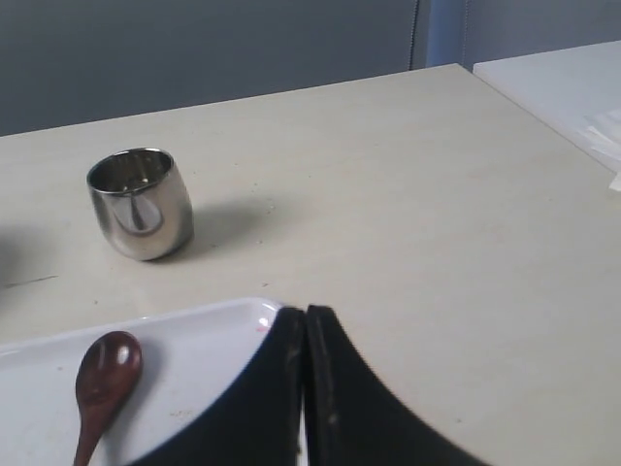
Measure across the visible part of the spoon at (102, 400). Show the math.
Actual span ≈ 3.2 cm
Endpoints: (76, 384), (119, 410)
Span in the image = √((119 − 76)² + (410 − 384)²) = 50 px
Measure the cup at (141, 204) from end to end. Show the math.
Actual span ≈ 9.3 cm
Endpoints: (122, 151), (161, 256)
Span in the image = √((161 − 122)² + (256 − 151)²) = 112 px
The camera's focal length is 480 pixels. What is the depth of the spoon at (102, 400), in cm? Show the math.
Depth = focal length × actual span ÷ span in the image = 480 × 3.2 ÷ 50 = 30.7 cm
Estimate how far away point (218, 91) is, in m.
0.846
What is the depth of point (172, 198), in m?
0.375
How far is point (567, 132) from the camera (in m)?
0.482
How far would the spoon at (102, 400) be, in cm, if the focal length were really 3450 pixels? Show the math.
Depth = focal length × actual span ÷ span in the image = 3450 × 3.2 ÷ 50 = 220.8 cm
